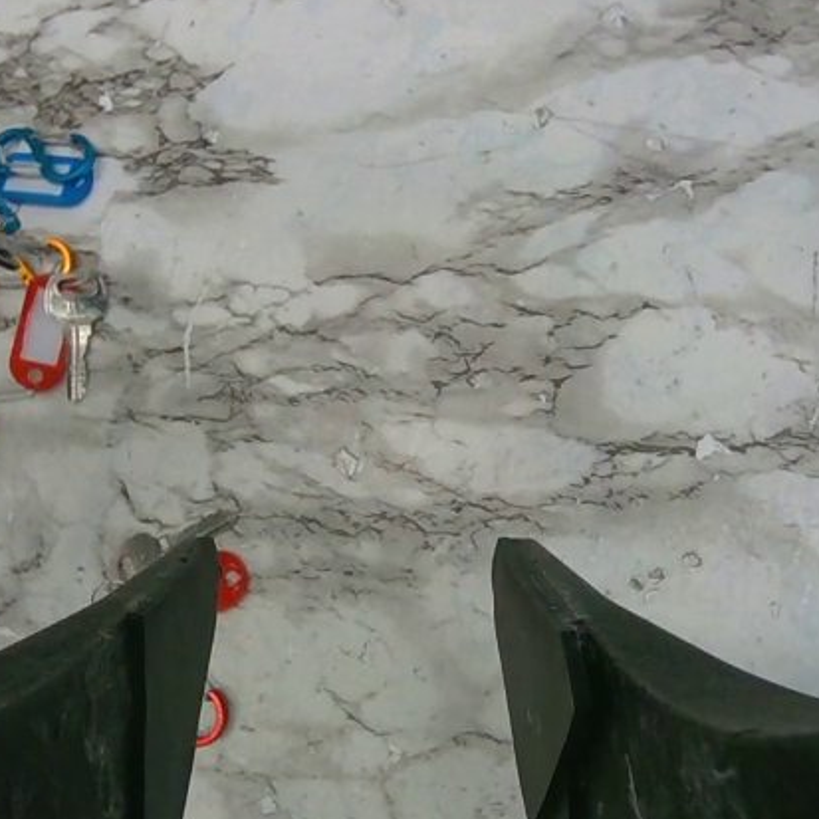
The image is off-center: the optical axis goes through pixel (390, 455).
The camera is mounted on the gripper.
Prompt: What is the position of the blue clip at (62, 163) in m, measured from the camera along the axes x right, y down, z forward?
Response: (-0.139, -0.124, 0.329)

